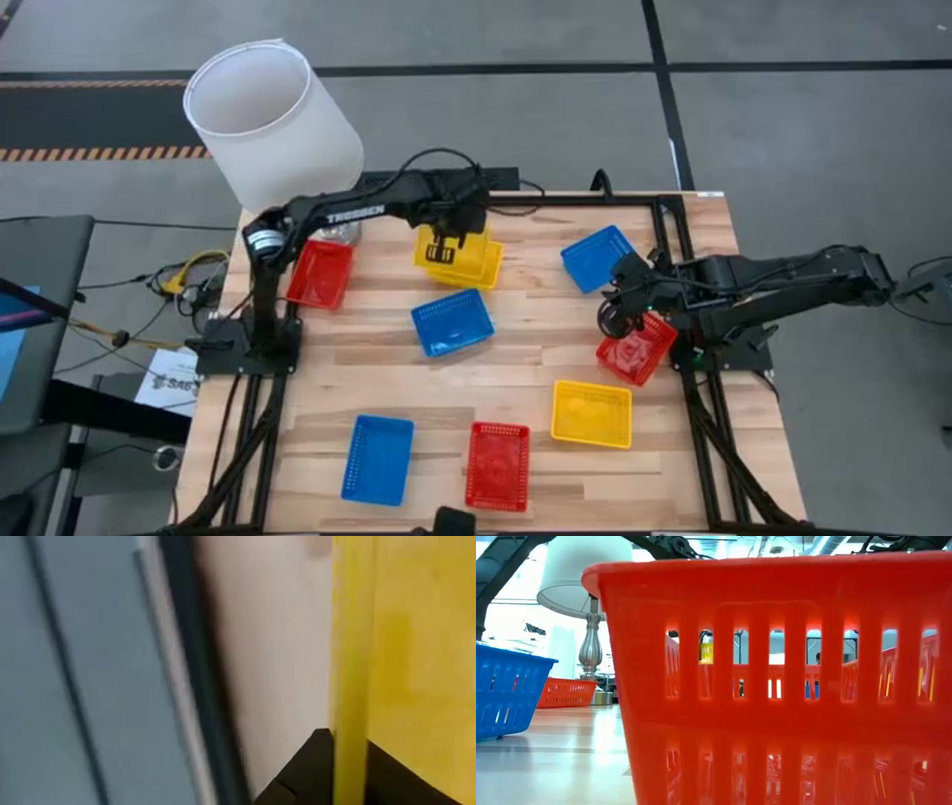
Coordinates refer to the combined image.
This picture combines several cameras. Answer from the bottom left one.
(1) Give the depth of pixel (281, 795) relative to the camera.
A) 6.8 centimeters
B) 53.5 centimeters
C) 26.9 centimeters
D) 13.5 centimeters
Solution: A)
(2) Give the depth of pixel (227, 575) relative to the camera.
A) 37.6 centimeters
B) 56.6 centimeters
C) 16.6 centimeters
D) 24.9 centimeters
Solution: D)
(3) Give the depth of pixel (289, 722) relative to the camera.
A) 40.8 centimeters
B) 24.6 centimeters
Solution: B)
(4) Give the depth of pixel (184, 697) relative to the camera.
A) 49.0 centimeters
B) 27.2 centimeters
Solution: B)
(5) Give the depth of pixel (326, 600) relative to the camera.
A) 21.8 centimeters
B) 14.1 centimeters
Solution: A)
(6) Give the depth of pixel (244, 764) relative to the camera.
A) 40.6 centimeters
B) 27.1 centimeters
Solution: B)
